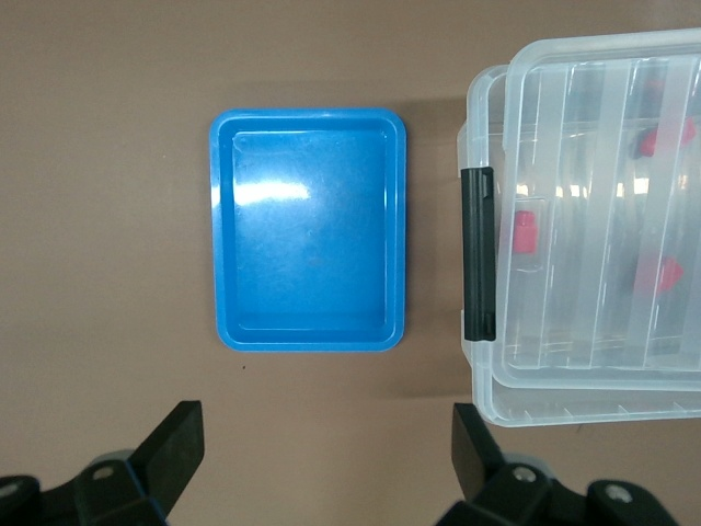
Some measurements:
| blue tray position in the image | (308, 230) |
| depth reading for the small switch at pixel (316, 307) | not visible |
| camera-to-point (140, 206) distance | 60 cm |
